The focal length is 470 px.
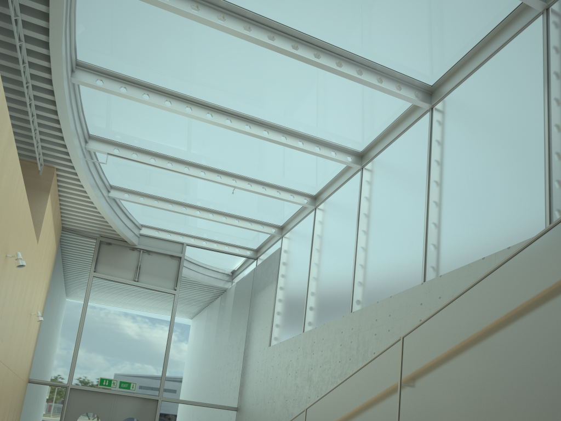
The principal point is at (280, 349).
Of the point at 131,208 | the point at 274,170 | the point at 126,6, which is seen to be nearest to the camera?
the point at 126,6

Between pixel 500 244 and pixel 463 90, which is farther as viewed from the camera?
pixel 463 90

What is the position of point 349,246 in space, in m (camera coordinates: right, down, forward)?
(1.15, -1.73, 7.77)

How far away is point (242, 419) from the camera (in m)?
11.2

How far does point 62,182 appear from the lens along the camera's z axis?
8.50m

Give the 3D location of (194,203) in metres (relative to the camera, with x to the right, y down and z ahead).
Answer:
(-1.84, -3.16, 10.01)

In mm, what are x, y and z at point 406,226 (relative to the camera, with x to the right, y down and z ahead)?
(1719, -1677, 6337)

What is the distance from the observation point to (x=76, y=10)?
533 cm

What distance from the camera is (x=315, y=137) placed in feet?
24.4

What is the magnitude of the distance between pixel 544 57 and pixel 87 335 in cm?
951

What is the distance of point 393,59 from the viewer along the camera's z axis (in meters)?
5.79

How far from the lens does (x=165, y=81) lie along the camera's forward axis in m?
6.40

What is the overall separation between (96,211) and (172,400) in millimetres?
4495

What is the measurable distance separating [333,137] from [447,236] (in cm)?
301

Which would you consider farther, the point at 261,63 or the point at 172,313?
the point at 172,313

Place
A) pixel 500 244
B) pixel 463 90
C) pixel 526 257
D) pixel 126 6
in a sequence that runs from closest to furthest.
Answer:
pixel 526 257 → pixel 500 244 → pixel 126 6 → pixel 463 90

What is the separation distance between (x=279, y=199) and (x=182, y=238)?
12.7 feet

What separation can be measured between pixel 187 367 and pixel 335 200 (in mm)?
5318

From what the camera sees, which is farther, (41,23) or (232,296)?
(232,296)

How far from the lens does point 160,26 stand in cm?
549

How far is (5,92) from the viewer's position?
610cm

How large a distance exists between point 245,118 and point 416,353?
544 cm

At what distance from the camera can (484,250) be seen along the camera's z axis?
4.95 meters
